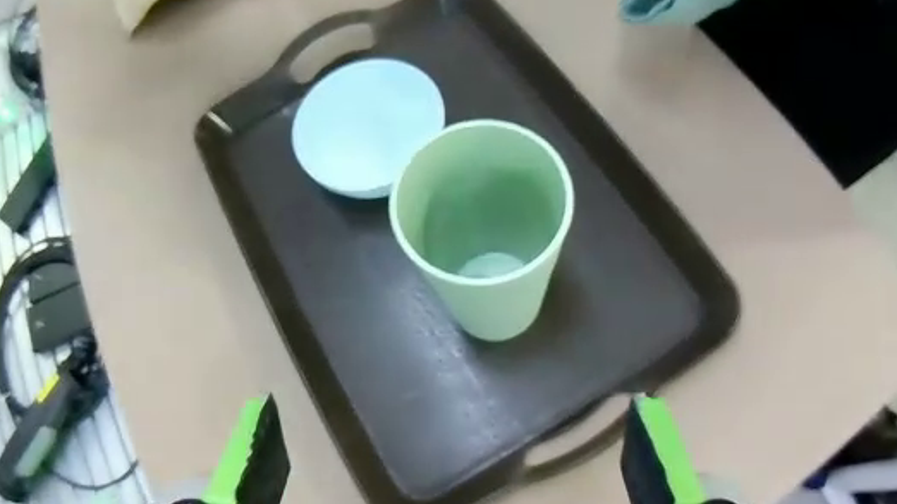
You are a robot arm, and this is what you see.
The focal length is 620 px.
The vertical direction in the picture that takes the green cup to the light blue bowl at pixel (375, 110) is up.
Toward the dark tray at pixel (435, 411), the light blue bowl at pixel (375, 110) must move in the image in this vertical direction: down.
